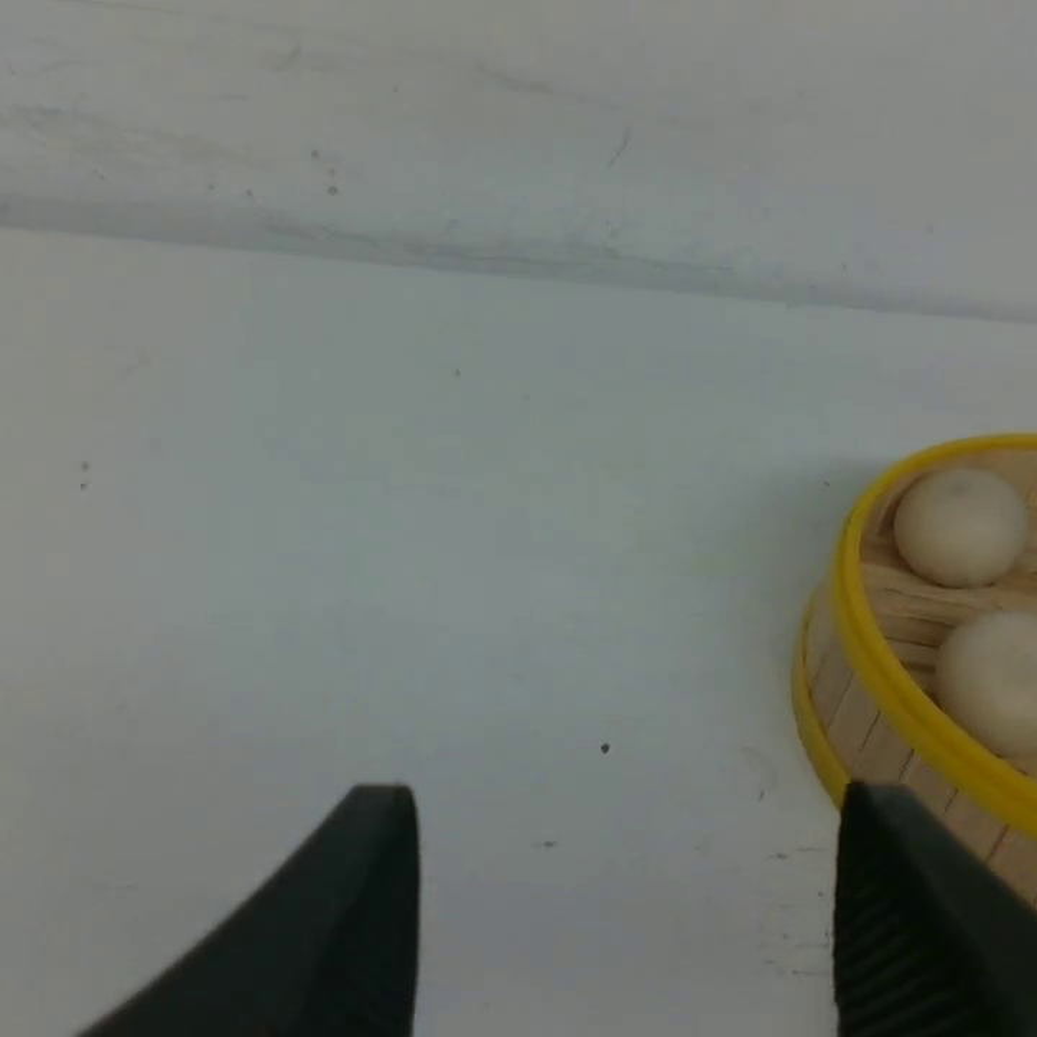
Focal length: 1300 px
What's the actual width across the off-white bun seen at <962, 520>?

~5.3 cm

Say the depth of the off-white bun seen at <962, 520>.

~52.0 cm

